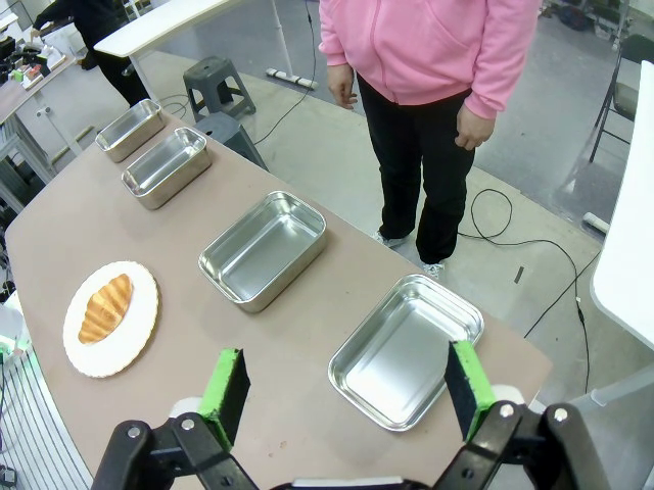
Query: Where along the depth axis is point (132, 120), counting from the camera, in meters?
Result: Around 0.876 m.
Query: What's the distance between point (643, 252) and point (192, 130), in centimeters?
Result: Somewhere around 95.9 cm.
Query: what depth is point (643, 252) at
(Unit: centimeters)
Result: 48.4 cm from the camera.
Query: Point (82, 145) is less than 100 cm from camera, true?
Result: No.
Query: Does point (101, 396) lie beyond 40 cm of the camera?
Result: Yes.
